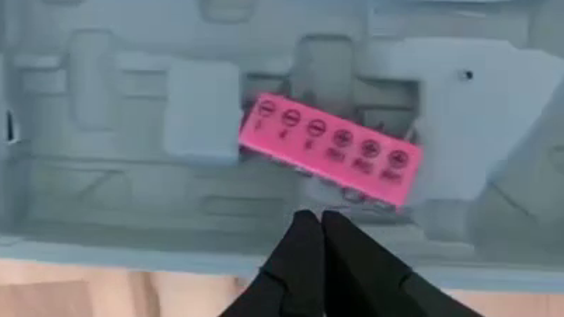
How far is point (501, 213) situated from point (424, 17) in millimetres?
63

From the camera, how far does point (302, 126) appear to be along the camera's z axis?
5.08 inches

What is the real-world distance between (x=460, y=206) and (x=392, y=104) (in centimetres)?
3.7

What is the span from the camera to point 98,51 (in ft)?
0.457

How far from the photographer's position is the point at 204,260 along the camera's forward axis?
130mm

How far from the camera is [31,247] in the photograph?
0.438 ft

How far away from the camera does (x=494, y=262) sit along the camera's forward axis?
0.133 m

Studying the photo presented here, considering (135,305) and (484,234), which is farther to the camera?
(135,305)

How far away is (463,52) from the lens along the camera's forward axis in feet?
0.418

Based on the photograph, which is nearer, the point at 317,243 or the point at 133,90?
the point at 317,243

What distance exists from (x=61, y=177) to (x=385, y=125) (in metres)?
0.106

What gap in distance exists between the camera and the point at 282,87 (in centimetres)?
13.5

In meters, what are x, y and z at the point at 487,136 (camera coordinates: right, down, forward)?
(0.059, -0.006, 0.130)

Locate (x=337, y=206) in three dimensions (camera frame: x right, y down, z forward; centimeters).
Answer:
(1.7, 1.5, 14.0)

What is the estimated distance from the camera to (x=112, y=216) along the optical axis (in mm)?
149

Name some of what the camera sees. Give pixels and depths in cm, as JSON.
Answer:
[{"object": "tool case", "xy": [312, 110], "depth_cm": 13.0}]

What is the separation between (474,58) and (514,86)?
1.4cm

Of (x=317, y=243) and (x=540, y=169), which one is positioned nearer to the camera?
(x=317, y=243)
